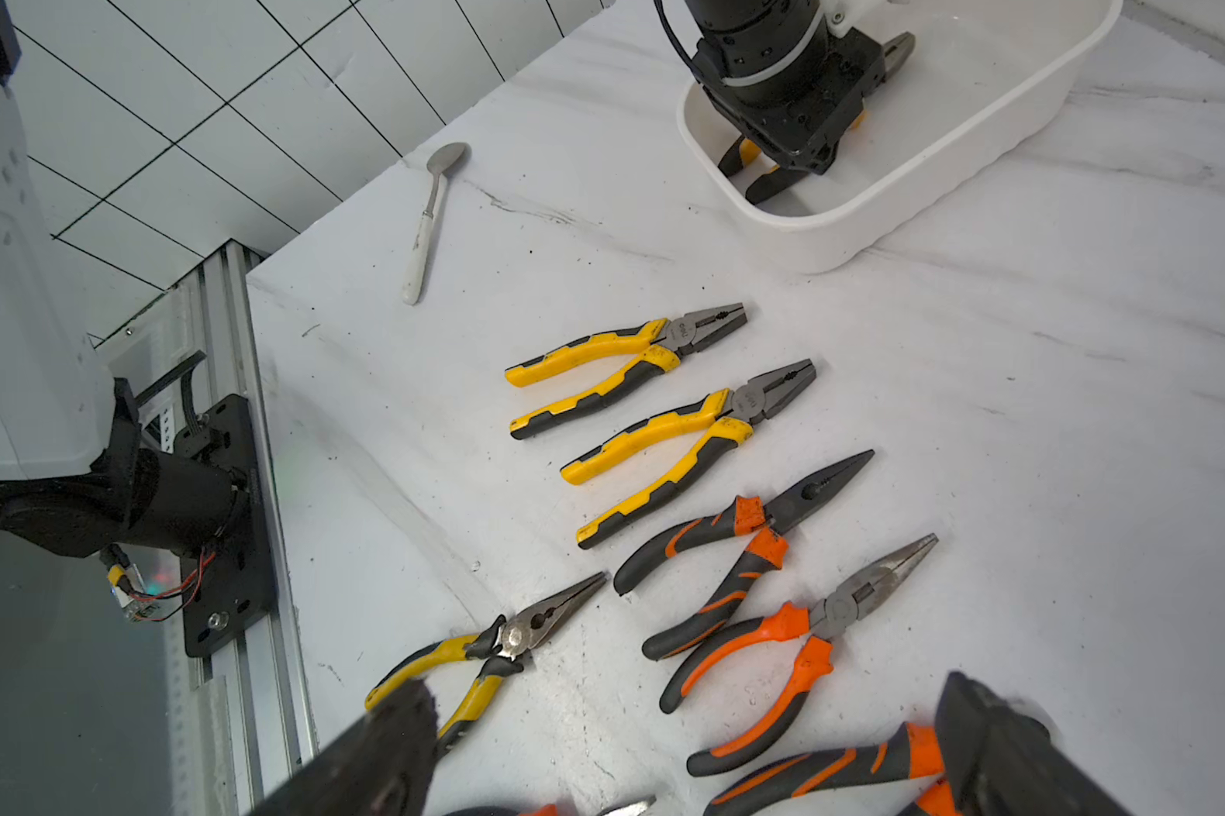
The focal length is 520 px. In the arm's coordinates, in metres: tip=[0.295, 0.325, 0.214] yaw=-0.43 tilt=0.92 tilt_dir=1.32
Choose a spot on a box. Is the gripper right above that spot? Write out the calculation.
Box: pixel (1015, 111)
Going straight down, the gripper lands at: (778, 688)
Offset right in the image ≈ 0.160 m
Offset up in the image ≈ 0.285 m
Image right, in the arm's axes = (cos(yaw), sin(yaw)) = (cos(-0.43), sin(-0.43)) = (0.909, -0.417)
Image up, in the arm's axes = (-sin(yaw), cos(yaw)) = (0.417, 0.909)
Move = offset right * image right + offset up * image up = 0.160 * (0.909, -0.417) + 0.285 * (0.417, 0.909) = (0.264, 0.192) m
Target = tip + move = (0.295, 0.325) + (0.264, 0.192) = (0.559, 0.517) m
Distance to move = sqrt(0.264^2 + 0.192^2) = 0.326 m
Lined up (within 0.02 m)? 0.326 >= 0.02, so no
